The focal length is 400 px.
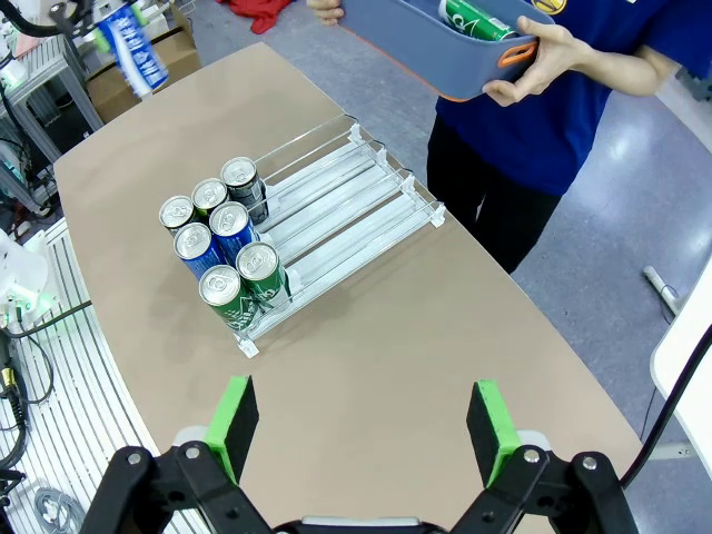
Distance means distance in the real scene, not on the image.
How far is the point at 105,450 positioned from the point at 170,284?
36.9cm

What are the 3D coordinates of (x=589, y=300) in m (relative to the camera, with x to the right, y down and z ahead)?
(1.008, 0.104, 1.527)

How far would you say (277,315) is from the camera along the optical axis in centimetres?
57.8

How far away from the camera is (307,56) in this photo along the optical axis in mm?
2076

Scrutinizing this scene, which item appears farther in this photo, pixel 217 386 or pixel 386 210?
pixel 386 210

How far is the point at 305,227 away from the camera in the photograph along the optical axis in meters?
0.64

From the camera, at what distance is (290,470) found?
1.631 ft

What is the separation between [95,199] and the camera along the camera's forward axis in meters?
0.68

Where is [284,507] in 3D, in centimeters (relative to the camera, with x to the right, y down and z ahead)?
(-9.7, 31.3, 47.5)

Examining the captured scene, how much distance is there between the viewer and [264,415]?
527 mm

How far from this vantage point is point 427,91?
1978 millimetres

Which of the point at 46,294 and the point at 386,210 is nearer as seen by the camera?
the point at 386,210

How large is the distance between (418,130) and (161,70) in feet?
5.25

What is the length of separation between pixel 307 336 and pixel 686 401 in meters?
0.68

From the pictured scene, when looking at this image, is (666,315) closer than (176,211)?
No

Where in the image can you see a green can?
(478, 19)

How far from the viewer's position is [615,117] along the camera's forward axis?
1.98 meters

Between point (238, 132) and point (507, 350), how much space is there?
2.053 ft
